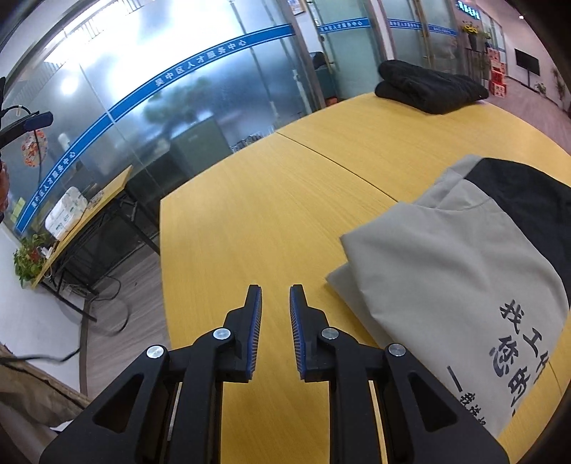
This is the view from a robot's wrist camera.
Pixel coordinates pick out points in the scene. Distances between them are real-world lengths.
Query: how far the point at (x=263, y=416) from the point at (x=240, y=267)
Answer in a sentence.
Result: It comes to 8 in.
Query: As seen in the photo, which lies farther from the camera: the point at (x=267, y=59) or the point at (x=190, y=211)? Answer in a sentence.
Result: The point at (x=267, y=59) is deeper.
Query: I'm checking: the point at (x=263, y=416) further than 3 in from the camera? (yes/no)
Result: yes
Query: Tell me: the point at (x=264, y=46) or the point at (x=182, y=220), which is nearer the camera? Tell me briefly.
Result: The point at (x=182, y=220), I think.
